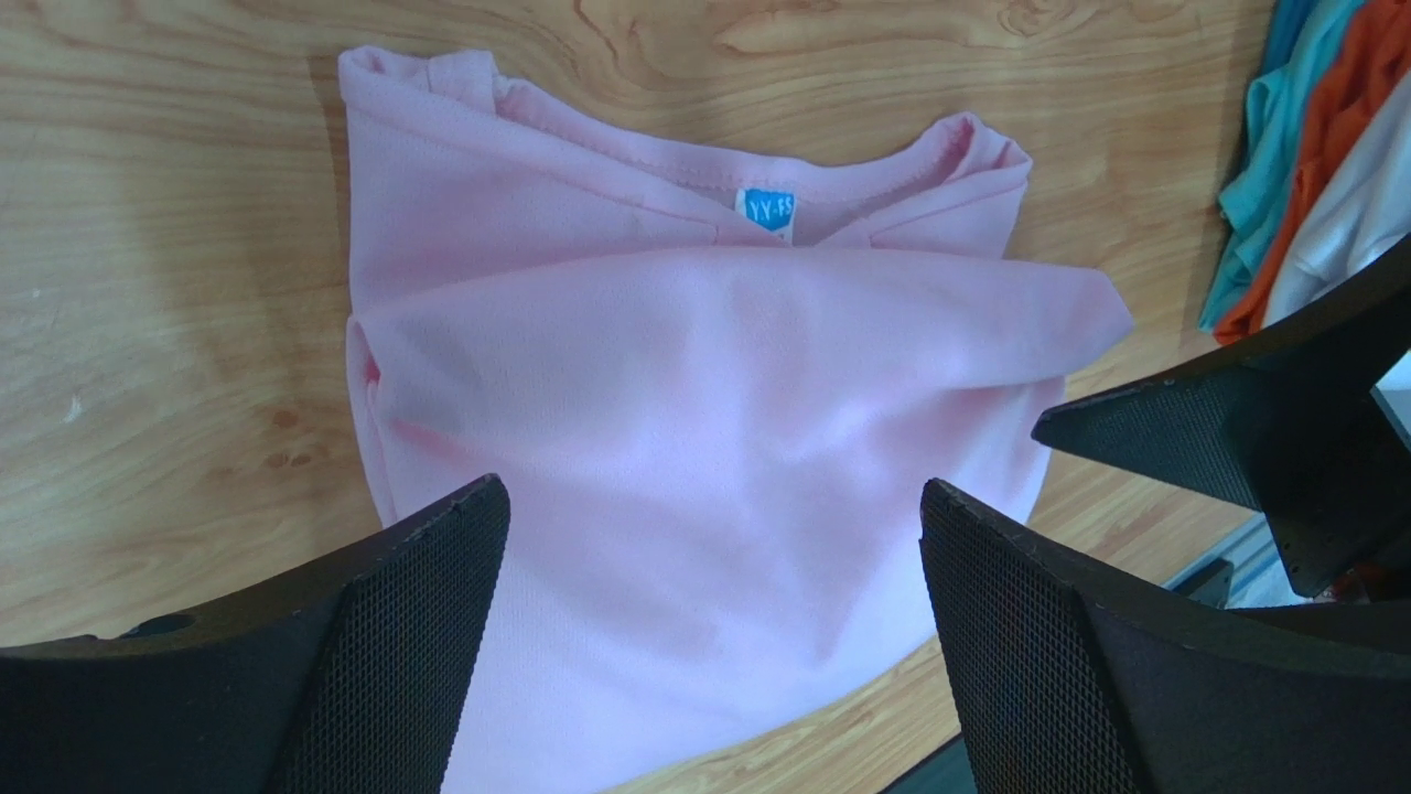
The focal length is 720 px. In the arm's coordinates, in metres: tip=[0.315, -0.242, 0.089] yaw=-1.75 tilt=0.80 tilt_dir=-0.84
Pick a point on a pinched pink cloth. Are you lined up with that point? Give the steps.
Pinched pink cloth: at (712, 384)
Spot straight below the gripper: (607, 427)
Gap right in the picture ≈ 0.033 m
Gap up in the picture ≈ 0.008 m
Picture right, in the arm's axes = (cos(yaw), sin(yaw)) = (cos(-1.75), sin(-1.75)) = (-0.178, -0.984)
Picture up, in the arm's axes = (-sin(yaw), cos(yaw)) = (0.984, -0.178)
Move = gap right × picture right + gap up × picture up = 0.033 × (-0.178, -0.984) + 0.008 × (0.984, -0.178) = (0.002, -0.034) m
New position = tip + move = (0.315, -0.242) + (0.002, -0.034) = (0.317, -0.276) m
Distance to move = √(0.002² + (-0.034)²) = 0.034 m
Lined up (within 0.02 m)? 0.034 ≥ 0.02, so no
